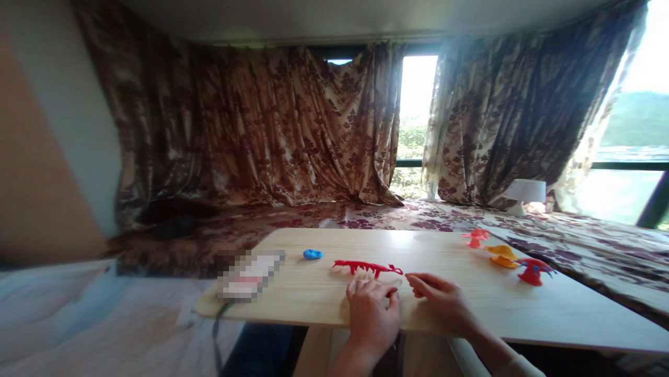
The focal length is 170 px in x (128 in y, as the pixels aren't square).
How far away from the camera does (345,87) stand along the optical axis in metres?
1.442

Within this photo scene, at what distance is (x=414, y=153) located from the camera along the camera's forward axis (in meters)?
7.620

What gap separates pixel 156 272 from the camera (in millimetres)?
849

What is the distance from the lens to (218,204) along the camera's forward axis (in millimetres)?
1514

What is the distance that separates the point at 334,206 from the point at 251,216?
2.137 ft

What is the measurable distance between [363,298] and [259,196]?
1613 millimetres

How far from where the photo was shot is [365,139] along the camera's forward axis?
1441 mm

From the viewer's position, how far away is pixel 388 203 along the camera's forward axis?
1.509m

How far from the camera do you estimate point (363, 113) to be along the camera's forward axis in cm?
146.2

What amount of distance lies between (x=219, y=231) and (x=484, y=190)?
212.8cm

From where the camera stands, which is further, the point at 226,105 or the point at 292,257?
the point at 226,105

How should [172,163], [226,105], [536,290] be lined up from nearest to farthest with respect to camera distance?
[536,290]
[172,163]
[226,105]

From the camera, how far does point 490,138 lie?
1423 mm

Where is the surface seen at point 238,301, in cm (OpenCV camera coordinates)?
(-19.9, 29.4, 33.3)

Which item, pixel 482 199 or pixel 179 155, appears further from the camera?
pixel 482 199

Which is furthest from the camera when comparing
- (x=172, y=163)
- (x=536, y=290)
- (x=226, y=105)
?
(x=226, y=105)

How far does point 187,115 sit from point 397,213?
1.911 metres

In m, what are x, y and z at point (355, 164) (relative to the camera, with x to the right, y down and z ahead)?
(0.162, -0.323, 1.568)

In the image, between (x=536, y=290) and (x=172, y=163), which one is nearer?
(x=536, y=290)

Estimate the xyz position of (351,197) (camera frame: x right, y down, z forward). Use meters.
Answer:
(0.140, 0.089, 1.663)

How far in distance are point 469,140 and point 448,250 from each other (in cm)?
139.8

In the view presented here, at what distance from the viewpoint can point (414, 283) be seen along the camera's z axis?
0.301 meters

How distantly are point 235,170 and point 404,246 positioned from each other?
163.2 cm
